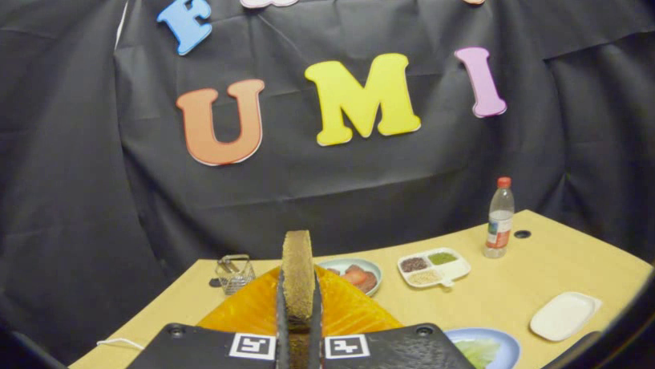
Depth-wise, the round plate seen at [359, 274] exceeds the orange ridged mat seen at [349, 312] by 49.7cm.
A straight line from the orange ridged mat seen at [349, 312] to point [204, 1] would be 115.5cm long.
In the real scene, the round plate seen at [359, 274] and the white divided tray seen at [434, 268] are separated by 18.3cm, point to point.
The estimated distance from point [372, 95] to point [438, 163] is 35.3cm.
